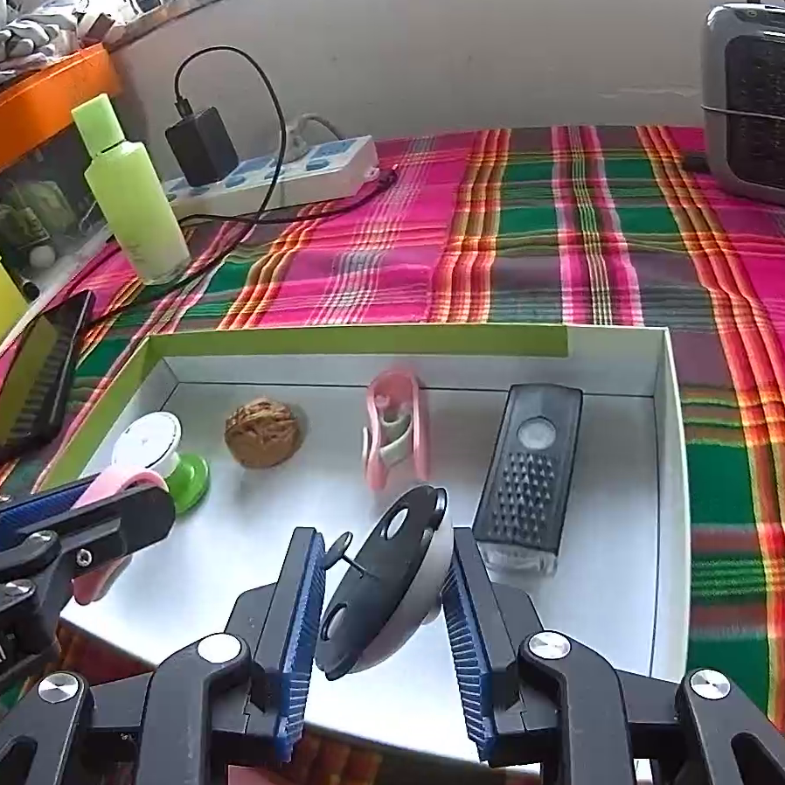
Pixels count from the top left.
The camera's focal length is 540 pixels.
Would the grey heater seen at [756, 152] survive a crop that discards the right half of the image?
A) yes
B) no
B) no
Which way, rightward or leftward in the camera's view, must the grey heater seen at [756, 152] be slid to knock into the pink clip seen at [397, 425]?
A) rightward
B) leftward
B) leftward
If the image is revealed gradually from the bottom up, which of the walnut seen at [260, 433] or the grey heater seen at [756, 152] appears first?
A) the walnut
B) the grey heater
A) the walnut
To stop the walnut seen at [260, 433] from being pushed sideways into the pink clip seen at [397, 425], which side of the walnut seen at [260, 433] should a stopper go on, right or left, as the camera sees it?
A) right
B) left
A) right
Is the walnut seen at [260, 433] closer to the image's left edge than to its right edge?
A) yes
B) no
A) yes
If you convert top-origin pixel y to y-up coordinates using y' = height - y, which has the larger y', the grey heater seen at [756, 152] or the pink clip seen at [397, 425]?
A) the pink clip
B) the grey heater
B) the grey heater
